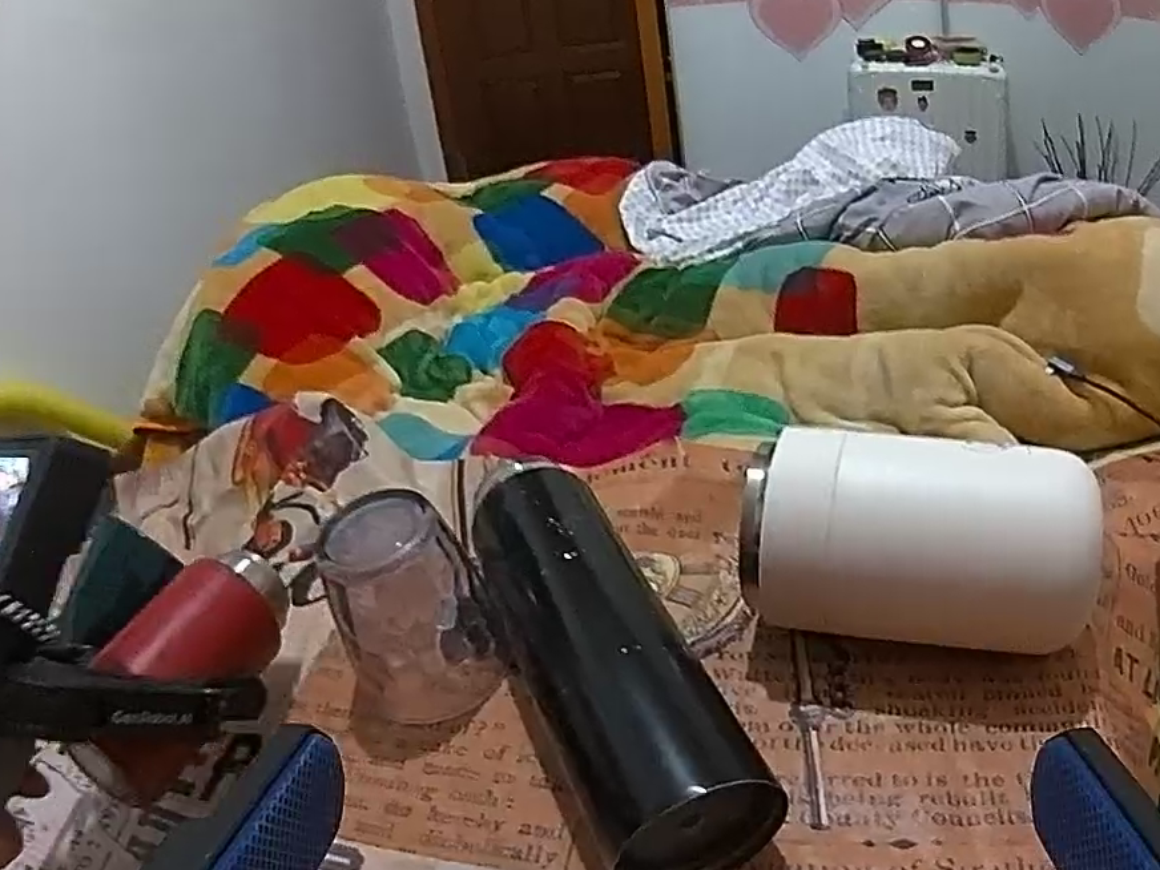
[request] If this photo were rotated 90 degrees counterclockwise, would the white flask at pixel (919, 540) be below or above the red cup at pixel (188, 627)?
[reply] Above.
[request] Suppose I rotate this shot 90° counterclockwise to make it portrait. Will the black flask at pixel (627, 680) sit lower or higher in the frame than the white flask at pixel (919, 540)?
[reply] Lower.
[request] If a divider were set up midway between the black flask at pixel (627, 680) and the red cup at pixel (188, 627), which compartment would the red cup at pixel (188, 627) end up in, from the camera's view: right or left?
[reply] Left.
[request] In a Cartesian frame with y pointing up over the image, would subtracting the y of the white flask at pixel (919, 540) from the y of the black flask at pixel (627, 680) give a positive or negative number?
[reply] Negative.
